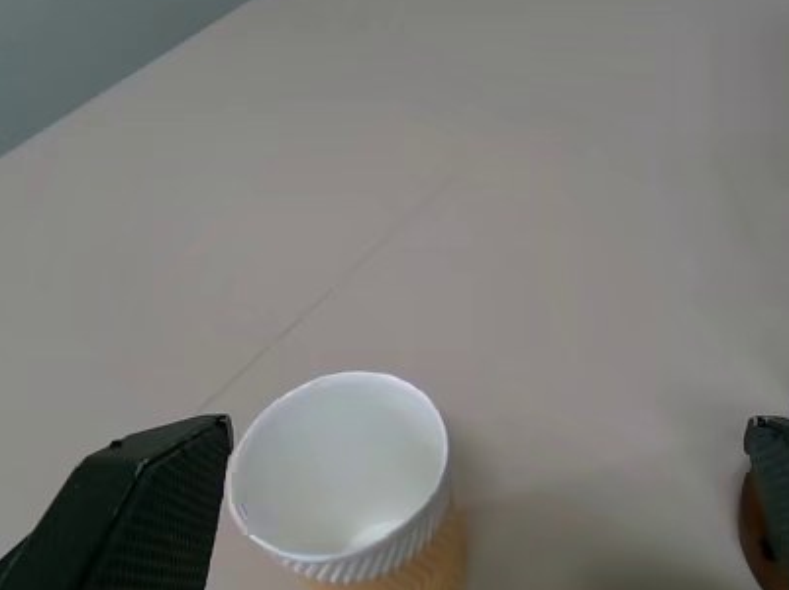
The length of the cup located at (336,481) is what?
98 mm
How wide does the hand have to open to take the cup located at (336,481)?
64 mm
